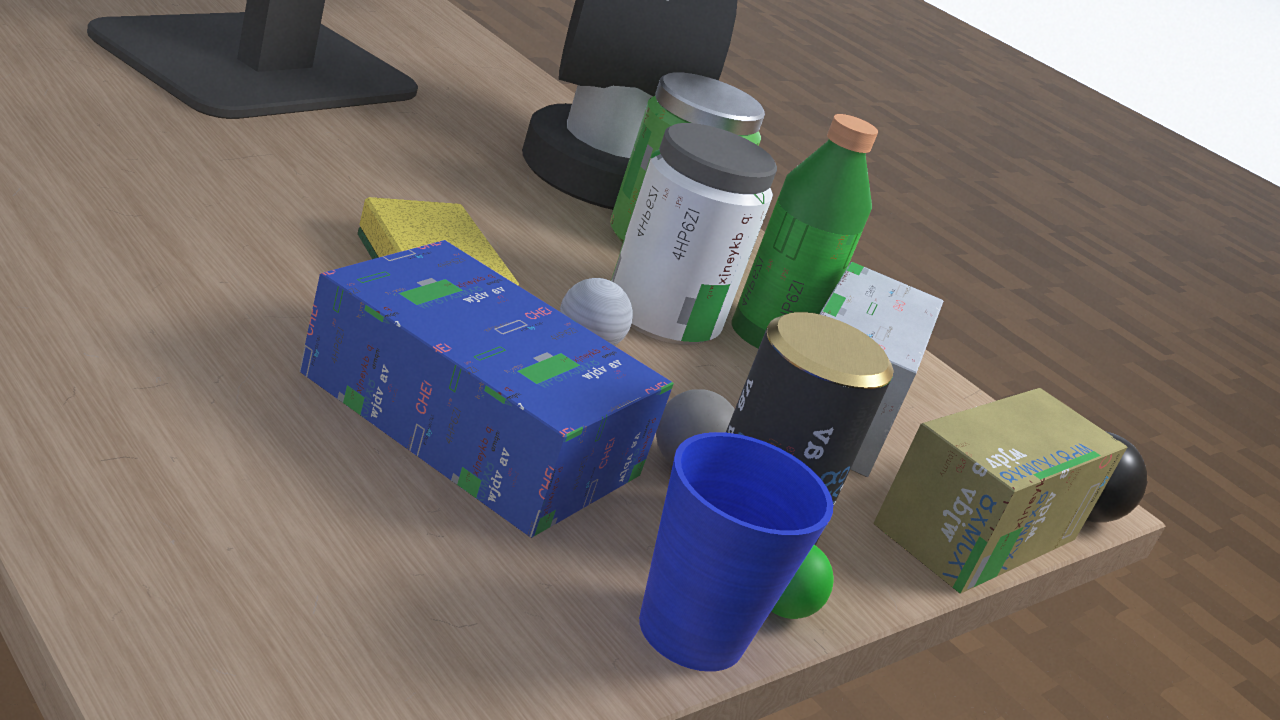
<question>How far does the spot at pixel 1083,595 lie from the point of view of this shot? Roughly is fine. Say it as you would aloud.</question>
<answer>two hundred thirteen centimetres</answer>
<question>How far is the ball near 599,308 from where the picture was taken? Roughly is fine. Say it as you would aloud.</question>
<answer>eighty-two centimetres</answer>
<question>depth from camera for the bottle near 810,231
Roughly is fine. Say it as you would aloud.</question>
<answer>eighty-eight centimetres</answer>
